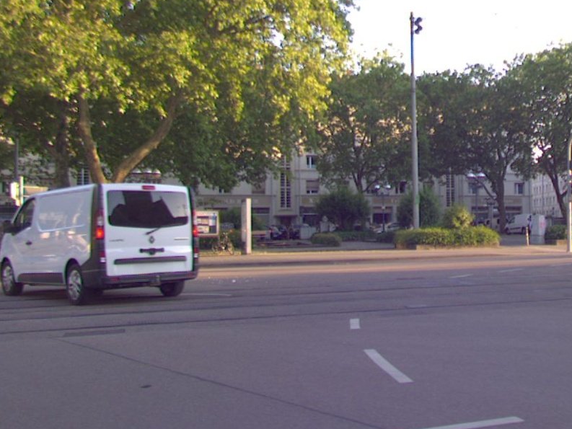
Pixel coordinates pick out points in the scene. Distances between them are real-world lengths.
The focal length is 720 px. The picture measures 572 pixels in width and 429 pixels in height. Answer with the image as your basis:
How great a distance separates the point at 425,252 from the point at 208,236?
75.7 ft

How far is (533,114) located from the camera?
2691 inches

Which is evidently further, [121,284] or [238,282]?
[238,282]

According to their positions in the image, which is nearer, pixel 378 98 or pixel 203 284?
pixel 203 284

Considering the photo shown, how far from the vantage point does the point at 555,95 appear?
202ft

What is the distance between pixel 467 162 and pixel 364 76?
1620 cm

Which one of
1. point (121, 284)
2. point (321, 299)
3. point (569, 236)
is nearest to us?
point (121, 284)

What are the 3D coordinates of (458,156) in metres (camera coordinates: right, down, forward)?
(17.75, -5.86, 72.42)

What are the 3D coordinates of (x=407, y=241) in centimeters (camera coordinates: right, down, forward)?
(599, 133, 3489)

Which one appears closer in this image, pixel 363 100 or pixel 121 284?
pixel 121 284

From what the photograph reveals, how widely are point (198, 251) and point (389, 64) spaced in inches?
2159

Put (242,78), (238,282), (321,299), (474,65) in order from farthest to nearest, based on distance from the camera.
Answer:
(474,65) → (242,78) → (238,282) → (321,299)

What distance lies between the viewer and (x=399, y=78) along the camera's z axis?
6508 cm

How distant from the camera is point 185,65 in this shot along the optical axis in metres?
31.1

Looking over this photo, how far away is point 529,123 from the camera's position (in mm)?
71681

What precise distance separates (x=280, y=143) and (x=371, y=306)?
26.3 metres

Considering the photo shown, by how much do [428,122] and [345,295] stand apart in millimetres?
63846

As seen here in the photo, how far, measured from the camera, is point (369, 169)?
6515 centimetres

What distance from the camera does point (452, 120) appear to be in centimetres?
6469

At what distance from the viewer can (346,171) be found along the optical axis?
62.0 m

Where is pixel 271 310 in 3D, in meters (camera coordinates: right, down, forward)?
(-0.17, 1.41, 11.24)

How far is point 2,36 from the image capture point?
1184 inches

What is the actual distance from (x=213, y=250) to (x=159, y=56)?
18408 mm
